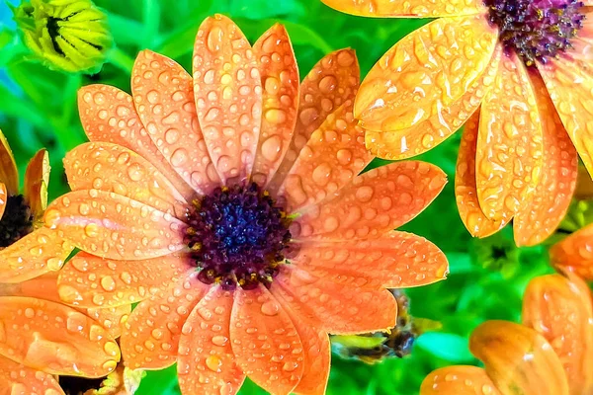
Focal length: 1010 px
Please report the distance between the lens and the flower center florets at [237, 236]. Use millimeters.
about 152 millimeters

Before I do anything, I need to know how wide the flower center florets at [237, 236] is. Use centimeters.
about 1.5 centimeters

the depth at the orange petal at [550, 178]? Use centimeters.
about 14.0 centimeters

